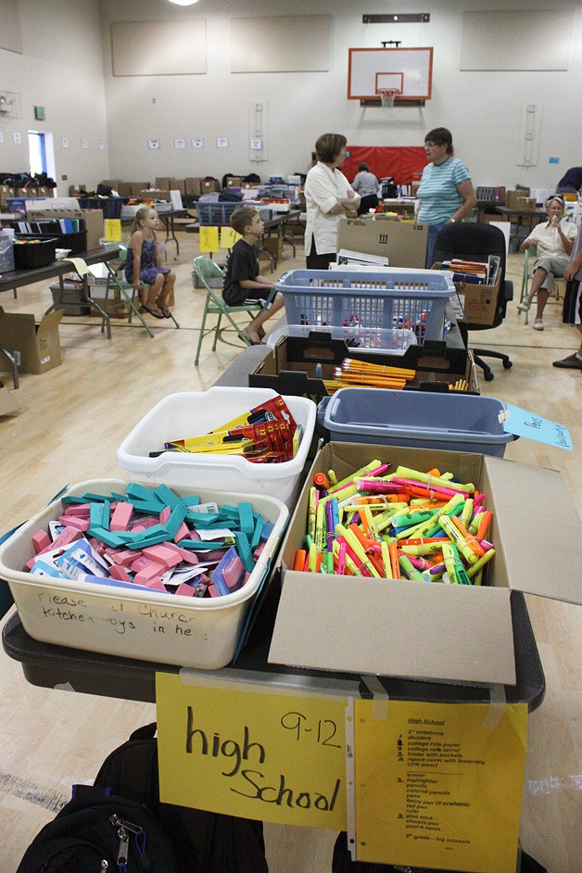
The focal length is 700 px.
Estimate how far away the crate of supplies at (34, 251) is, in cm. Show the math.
Edge pixels: (13, 253), (56, 253)
Physical span: about 28.6 cm
Apparent span = 56 - 13 = 43 px
Distance = focal length * physical span / apparent span = 700 * 28.6 / 43 = 465.6 cm
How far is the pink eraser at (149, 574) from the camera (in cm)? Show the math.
Edge pixels: (158, 563), (140, 584)
Physical span: about 4.2 cm
Apparent span = sqrt((158 - 140)^2 + (584 - 563)^2) = 28 px
Distance = focal length * physical span / apparent span = 700 * 4.2 / 28 = 105.0 cm
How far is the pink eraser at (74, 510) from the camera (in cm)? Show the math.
Edge pixels: (64, 508), (90, 512)
Physical span: about 4.4 cm
Apparent span = sqrt((90 - 64)^2 + (512 - 508)^2) = 26 px
Distance = focal length * physical span / apparent span = 700 * 4.4 / 26 = 118.5 cm
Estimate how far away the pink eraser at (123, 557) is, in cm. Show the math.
Edge pixels: (108, 554), (141, 553)
Physical span: about 5.1 cm
Apparent span = sqrt((141 - 108)^2 + (554 - 553)^2) = 33 px
Distance = focal length * physical span / apparent span = 700 * 5.1 / 33 = 108.2 cm
